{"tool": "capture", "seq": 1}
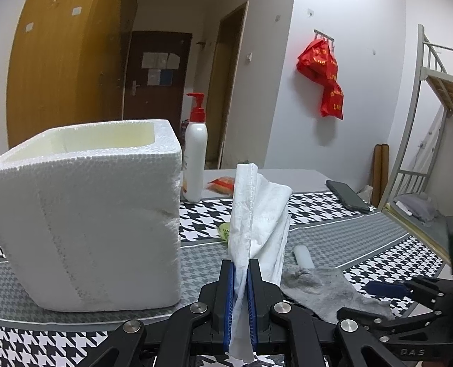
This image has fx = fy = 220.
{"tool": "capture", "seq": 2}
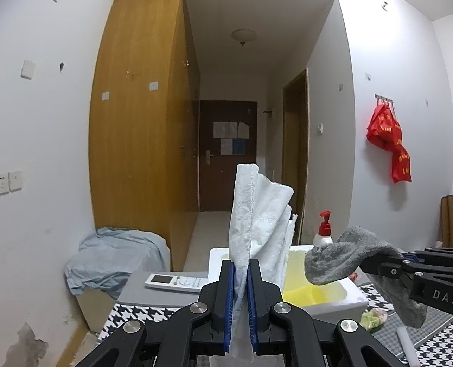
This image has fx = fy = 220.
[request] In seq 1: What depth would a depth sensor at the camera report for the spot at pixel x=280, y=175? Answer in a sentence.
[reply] The spot at pixel x=280, y=175 sits about 60.4 cm away.
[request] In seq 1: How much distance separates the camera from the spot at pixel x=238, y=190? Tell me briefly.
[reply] 14.1 cm or so.
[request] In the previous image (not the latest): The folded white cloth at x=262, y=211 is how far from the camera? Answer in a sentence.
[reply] I'd estimate 14.3 cm.
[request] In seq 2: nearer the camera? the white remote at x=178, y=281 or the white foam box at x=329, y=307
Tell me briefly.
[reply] Closer: the white foam box
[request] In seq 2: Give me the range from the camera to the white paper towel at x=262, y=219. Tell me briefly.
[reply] Close to 13.9 cm.
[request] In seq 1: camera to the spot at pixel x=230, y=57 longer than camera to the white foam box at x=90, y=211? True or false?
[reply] True
